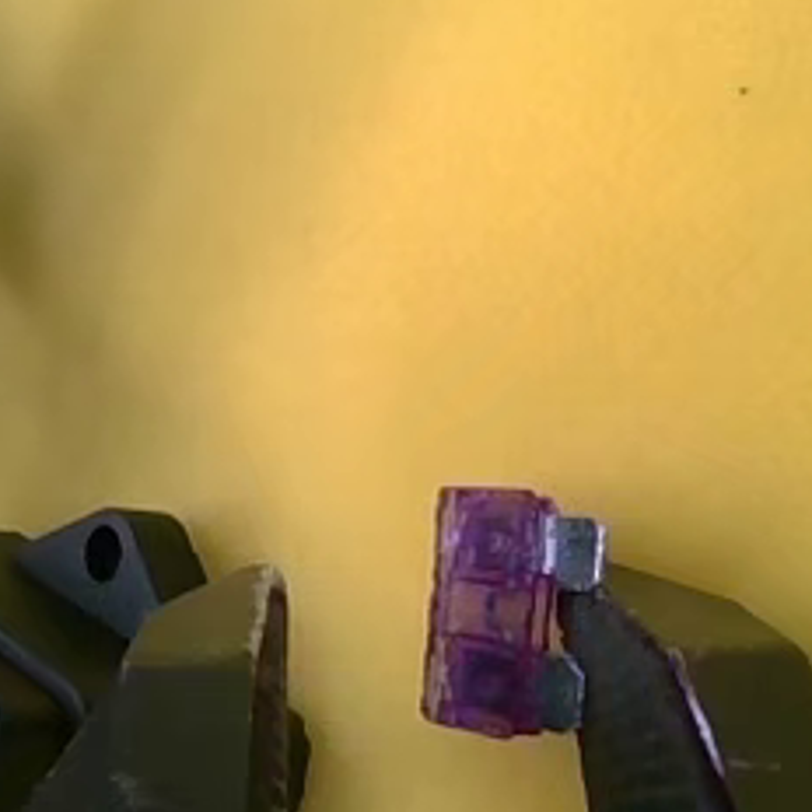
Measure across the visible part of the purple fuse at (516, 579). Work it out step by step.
Actual span ≈ 1.9 cm
Edges: (505, 738), (523, 490)
Apparent span = sqrt((523 - 505)^2 + (738 - 490)^2) = 249 px
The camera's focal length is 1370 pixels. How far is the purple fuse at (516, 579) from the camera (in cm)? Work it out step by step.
Depth = focal length * actual span / apparent span = 1370 * 1.9 / 249 = 10.5 cm
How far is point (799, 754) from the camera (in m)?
0.07
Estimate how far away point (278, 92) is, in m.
0.14
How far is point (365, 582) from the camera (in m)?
0.12
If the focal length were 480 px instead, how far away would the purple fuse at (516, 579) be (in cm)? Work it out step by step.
Depth = focal length * actual span / apparent span = 480 * 1.9 / 249 = 3.7 cm
